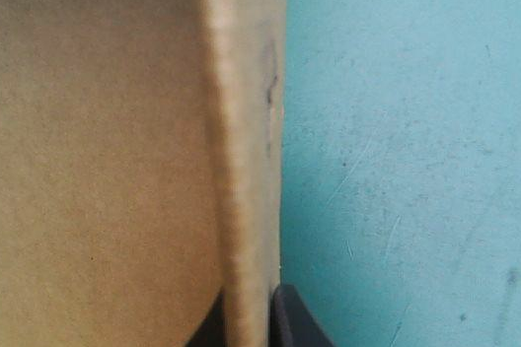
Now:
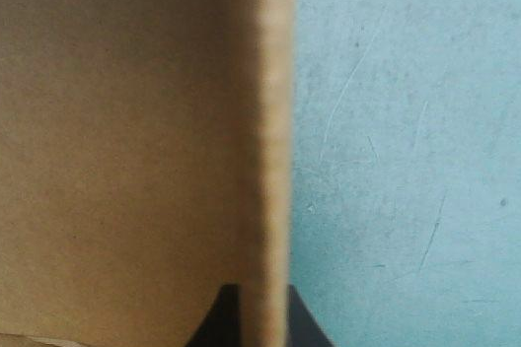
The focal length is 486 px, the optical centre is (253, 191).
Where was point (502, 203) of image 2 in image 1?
[462, 318]
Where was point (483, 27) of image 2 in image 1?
[456, 160]
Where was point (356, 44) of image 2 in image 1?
[343, 164]
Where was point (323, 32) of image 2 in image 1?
[317, 151]
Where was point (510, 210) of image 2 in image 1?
[469, 325]
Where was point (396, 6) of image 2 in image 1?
[380, 136]
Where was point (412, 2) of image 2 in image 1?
[395, 134]
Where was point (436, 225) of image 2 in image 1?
[398, 328]
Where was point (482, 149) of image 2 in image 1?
[446, 265]
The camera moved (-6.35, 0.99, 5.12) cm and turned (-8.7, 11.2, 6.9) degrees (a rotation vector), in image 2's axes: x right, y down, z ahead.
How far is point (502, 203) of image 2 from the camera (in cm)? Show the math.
Same point in image 1: (462, 318)
Lens distortion: small
With the camera's turn undone = (462, 318) rotated by (8.7, -11.2, -6.9) degrees = (362, 218)
Shift in x = 362 − 502 = -140 px
Pixels from centre = 362 − 253 = 109 px
Depth = (focal length × move right − pixels from centre × move ahead) ÷ shift = (486 × (-6.35) − 109 × 5.12) ÷ (-140) = (-3086.1 − 558.08) ÷ (-140) = -3644.18 ÷ (-140) = 26.0 cm
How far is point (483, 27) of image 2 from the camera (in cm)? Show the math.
Same point in image 1: (456, 160)
Lens distortion: small
With the camera's turn undone = (456, 160) rotated by (8.7, -11.2, -6.9) degrees = (346, 71)
Shift in x = 346 − 483 = -137 px
Pixels from centre = 346 − 253 = 93 px
Depth = (focal length × move right − pixels from centre × move ahead) ÷ shift = (486 × (-6.35) − 93 × 5.12) ÷ (-137) = (-3086.1 − 476.16) ÷ (-137) = -3562.26 ÷ (-137) = 26.0 cm
